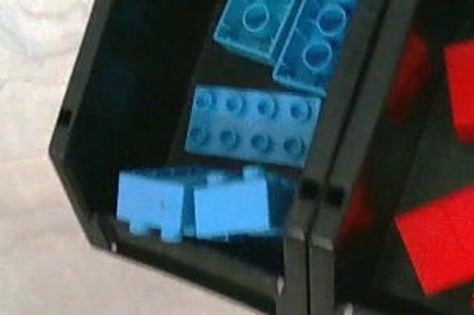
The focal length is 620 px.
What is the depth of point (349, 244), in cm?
22.5
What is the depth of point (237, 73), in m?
0.314
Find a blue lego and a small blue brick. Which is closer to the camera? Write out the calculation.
Blue lego: at (246, 203), depth ≈ 23.9 cm
Small blue brick: at (257, 18), depth ≈ 29.5 cm
Depths: 23.9 < 29.5
Answer: blue lego
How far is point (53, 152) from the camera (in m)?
0.263
